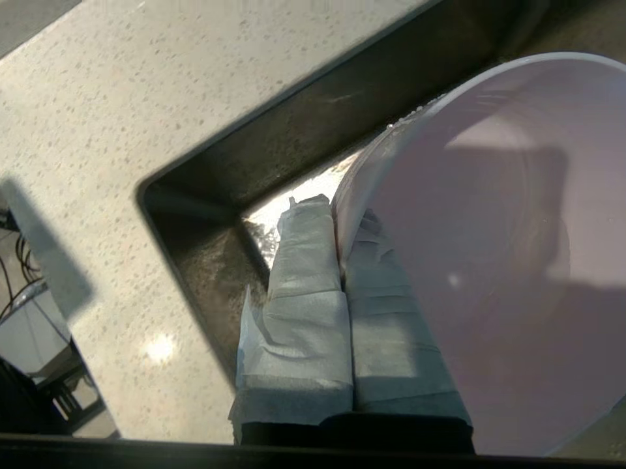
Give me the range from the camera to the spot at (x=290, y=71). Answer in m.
0.309 m
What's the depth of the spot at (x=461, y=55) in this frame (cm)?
44.1 cm
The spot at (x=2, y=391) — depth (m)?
0.484 m
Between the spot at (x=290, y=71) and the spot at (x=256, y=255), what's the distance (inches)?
10.2 in
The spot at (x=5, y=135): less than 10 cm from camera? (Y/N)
N
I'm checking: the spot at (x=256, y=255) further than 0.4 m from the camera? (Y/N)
Y
